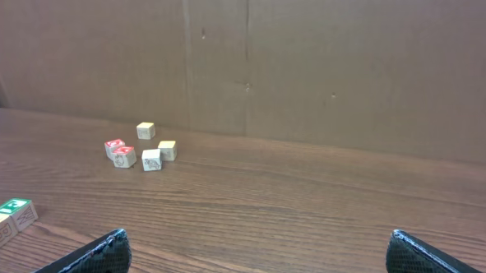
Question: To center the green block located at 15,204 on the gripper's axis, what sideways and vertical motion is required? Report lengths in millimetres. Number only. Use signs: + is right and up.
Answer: -320, -143

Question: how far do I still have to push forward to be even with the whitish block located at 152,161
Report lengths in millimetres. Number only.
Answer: 356

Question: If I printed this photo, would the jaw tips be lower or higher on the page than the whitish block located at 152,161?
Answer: lower

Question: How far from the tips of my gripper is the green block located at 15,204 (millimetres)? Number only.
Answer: 410

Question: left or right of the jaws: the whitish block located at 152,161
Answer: left

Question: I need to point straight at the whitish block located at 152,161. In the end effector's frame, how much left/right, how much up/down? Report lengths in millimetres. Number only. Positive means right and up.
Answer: -192, -154

